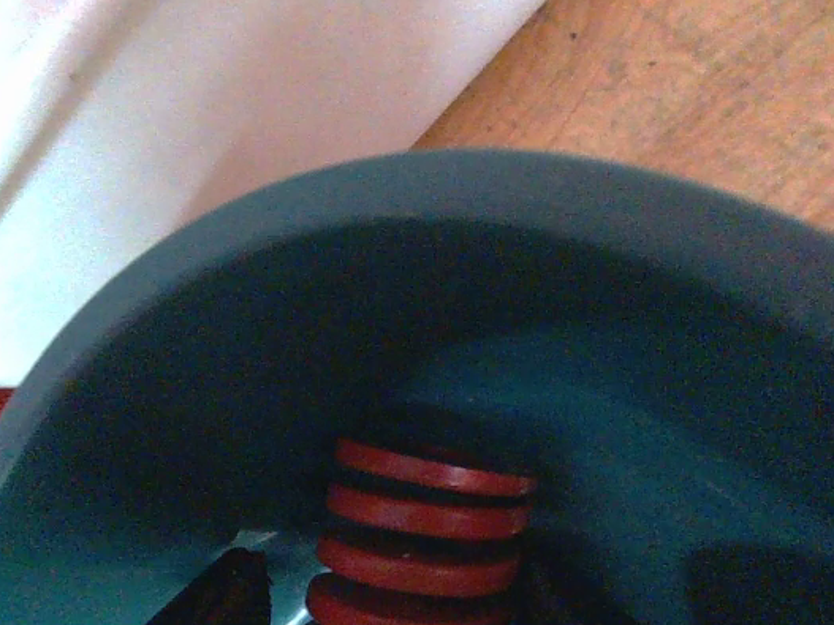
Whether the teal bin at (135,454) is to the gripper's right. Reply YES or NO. NO.
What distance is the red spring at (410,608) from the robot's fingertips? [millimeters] 15
